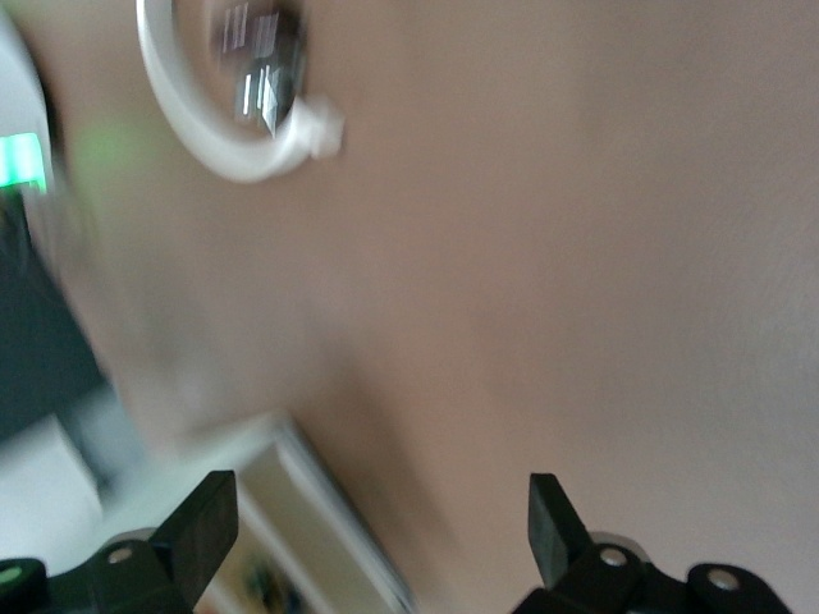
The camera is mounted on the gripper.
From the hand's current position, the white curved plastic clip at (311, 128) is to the left.
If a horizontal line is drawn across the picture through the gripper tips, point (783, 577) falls below it.
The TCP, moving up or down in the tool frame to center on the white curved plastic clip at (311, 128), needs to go 166 mm up.
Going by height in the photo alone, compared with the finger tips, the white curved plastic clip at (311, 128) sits higher.
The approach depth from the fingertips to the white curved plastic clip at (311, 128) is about 167 mm.
